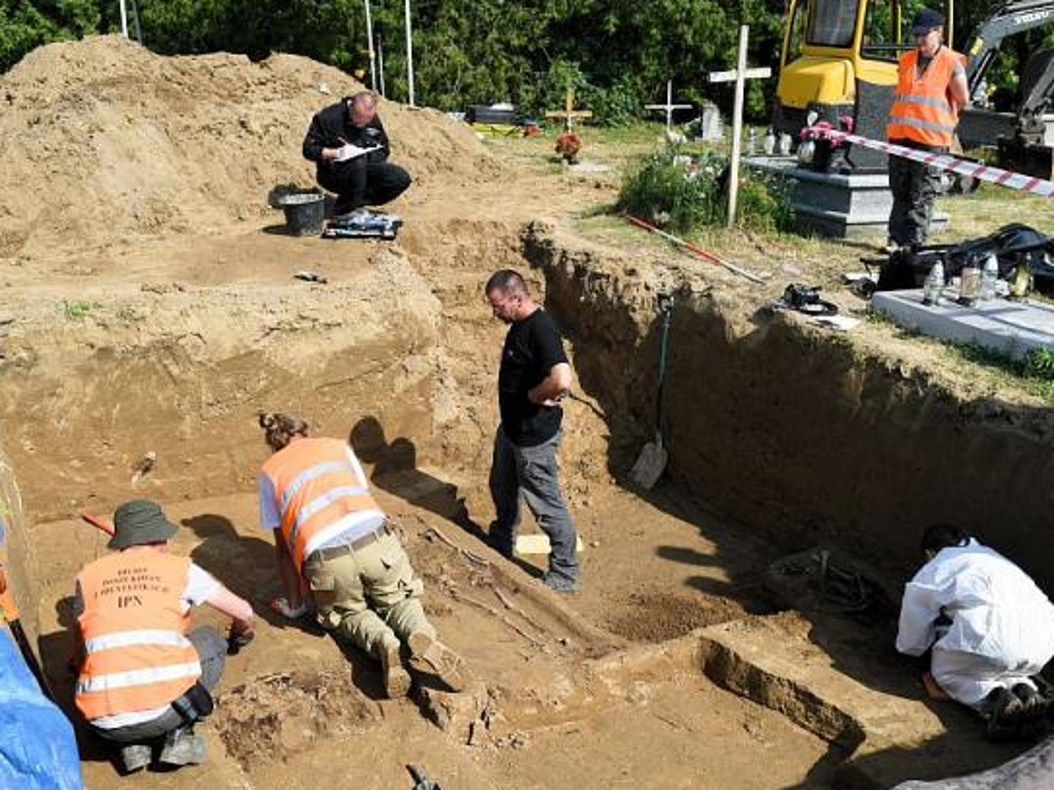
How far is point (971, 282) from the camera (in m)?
7.46
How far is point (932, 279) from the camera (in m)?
7.54
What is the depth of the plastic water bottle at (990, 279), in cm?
760.9
